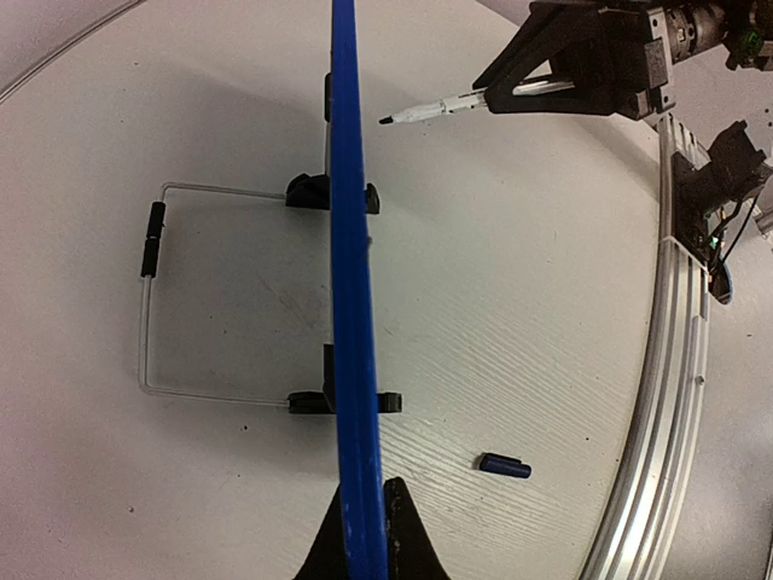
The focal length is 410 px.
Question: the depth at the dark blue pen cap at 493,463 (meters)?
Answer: 0.269 meters

